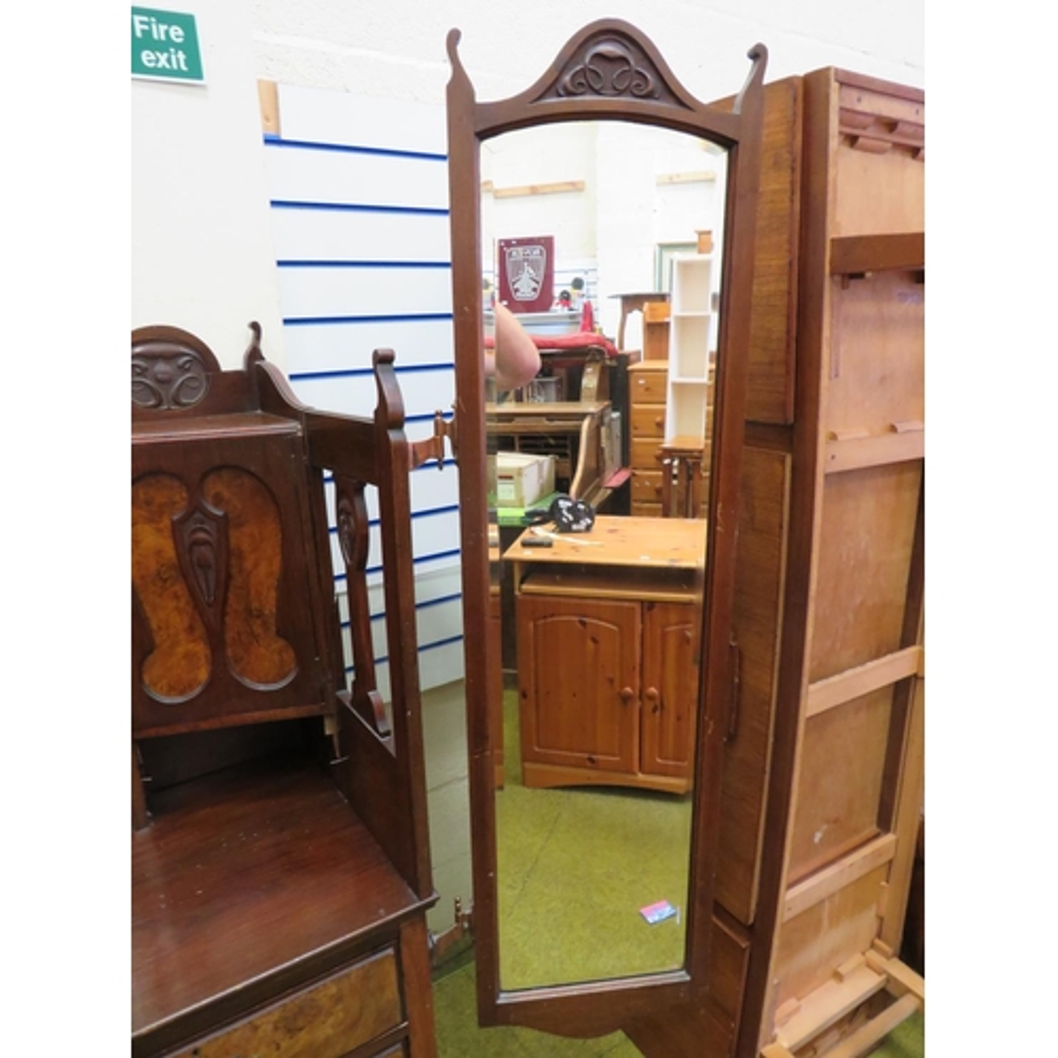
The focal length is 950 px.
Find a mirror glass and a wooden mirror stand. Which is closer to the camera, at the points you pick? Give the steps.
Mirror glass: pixel (640, 553), depth ≈ 168.6 cm
Wooden mirror stand: pixel (737, 130), depth ≈ 136.8 cm
Depths: 136.8 < 168.6
Answer: wooden mirror stand
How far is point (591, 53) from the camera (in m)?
1.291
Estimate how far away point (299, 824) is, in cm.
173.6
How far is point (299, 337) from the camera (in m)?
1.899
